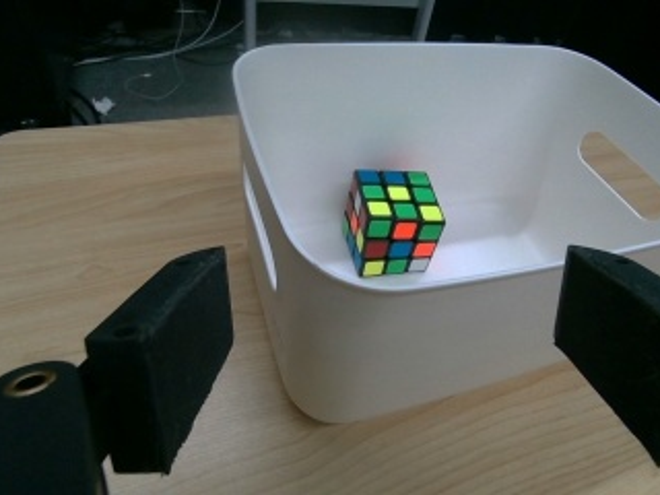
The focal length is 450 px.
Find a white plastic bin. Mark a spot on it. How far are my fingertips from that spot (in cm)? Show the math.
Where the fingertips would meet: pixel (388, 277), depth ≈ 11.4 cm
White plastic bin: pixel (399, 349), depth ≈ 19.1 cm
Ahead = object depth − fingertip depth = 19.1 − 11.4 = 7.7 cm
Right of the fingertips ≈ 1.1 cm
Down from the fingertips ≈ 3.6 cm
Straight-line distance = √(ahead² + right² + down²) = √(7.7² + 1.1² + 3.6²) = 8.6 cm
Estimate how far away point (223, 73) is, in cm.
179.7
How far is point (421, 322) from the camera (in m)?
0.175
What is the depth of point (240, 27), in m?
2.047
